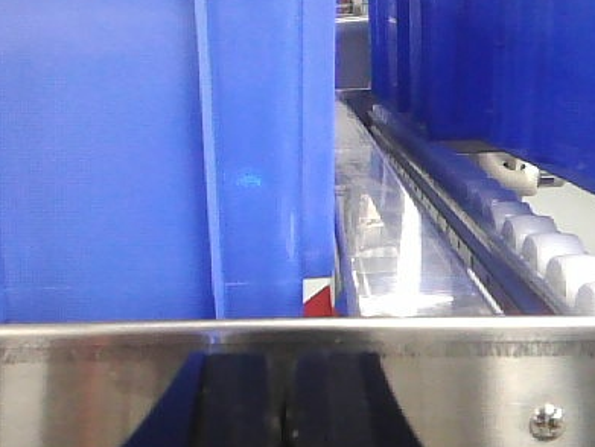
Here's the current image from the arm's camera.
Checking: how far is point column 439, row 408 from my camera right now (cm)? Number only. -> 22.1
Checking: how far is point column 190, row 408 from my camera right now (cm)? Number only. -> 9.3
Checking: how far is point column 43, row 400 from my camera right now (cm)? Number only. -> 22.0
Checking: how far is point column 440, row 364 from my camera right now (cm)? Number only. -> 22.0
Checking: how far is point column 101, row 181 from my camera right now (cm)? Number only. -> 22.5
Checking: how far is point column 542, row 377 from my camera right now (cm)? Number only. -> 22.0
